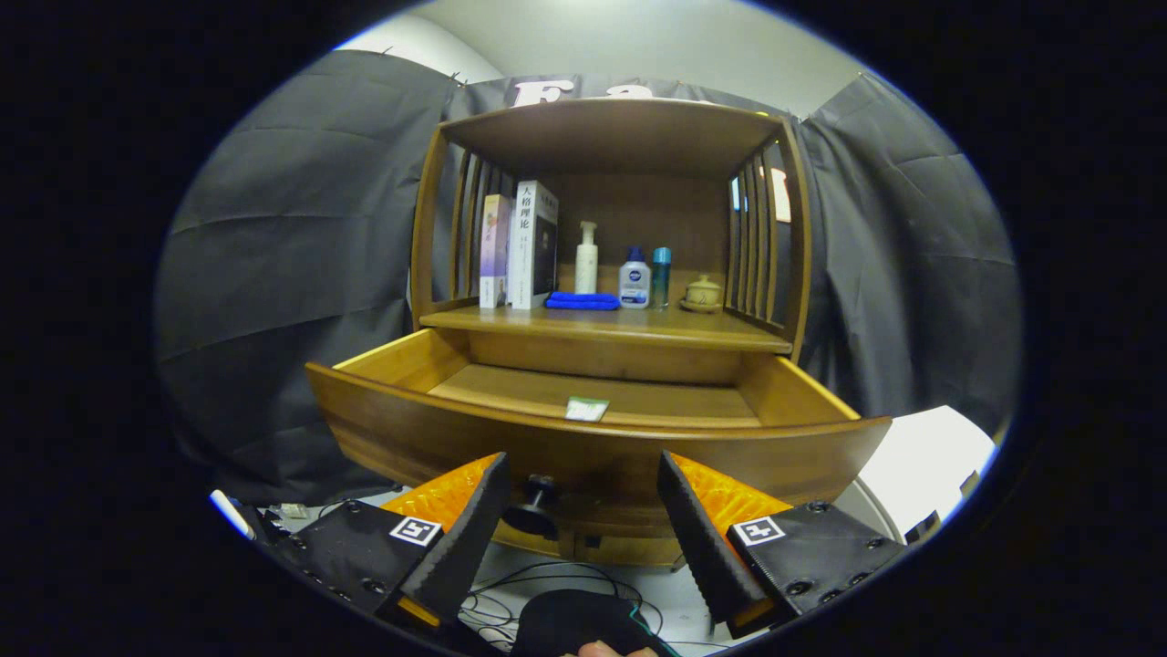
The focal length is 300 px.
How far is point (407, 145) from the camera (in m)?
0.741
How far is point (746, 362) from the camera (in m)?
0.419
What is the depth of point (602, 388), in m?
0.448
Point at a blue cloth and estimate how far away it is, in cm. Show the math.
Location: (585, 302)
Opposite edges: (546, 299), (619, 302)
Apparent size = sqrt((619 - 546)**2 + (302 - 299)**2) = 73 px
True size ~ 13.3 cm
Distance from the camera = focal length * true size / apparent size = 300 * 13.3 / 73 = 54.7 cm
